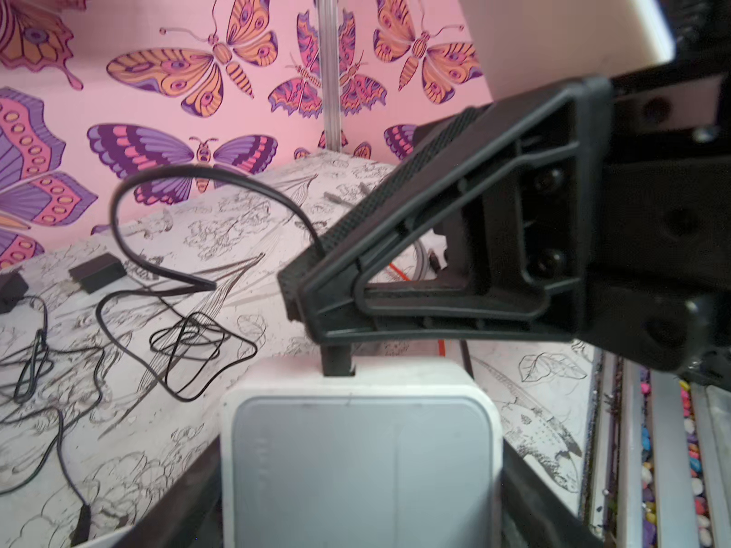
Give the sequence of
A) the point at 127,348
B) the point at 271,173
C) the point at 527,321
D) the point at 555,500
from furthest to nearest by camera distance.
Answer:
the point at 271,173, the point at 127,348, the point at 527,321, the point at 555,500

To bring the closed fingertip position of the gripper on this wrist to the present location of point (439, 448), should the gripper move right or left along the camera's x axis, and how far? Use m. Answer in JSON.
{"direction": "right", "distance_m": 0.021}

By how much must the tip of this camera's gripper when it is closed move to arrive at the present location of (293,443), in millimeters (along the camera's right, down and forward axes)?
(-15, -11, -20)

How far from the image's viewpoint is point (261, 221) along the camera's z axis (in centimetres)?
54.8

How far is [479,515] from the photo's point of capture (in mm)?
77

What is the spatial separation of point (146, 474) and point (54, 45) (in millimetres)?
551

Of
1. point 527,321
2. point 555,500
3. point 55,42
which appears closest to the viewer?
point 555,500

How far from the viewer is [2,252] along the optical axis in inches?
17.20

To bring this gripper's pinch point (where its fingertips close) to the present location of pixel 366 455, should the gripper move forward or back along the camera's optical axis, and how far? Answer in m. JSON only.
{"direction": "back", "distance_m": 0.020}

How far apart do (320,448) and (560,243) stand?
79 mm

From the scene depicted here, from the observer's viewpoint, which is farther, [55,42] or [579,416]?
[55,42]

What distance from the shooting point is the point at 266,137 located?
0.740 metres

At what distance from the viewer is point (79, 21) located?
42.9cm

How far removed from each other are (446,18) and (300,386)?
0.773 meters

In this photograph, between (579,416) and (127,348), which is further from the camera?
(127,348)

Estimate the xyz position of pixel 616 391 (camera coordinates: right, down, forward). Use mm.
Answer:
(237, 104, 299)

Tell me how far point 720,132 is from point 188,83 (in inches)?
28.28

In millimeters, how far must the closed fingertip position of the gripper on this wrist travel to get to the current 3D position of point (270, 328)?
276

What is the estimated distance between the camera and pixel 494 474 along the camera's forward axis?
3.03 inches

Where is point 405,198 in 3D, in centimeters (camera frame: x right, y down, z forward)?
(0.9, -1.7, 7.5)

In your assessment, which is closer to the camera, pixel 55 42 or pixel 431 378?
pixel 431 378

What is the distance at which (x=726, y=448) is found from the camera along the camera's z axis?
0.255 metres

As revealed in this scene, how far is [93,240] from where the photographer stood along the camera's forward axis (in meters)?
0.494

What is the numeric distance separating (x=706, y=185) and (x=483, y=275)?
2.02 inches

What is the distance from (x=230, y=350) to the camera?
0.326 metres

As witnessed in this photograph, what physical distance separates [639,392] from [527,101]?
338 millimetres

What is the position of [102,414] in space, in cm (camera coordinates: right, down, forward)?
(-23.3, 11.6, 27.0)
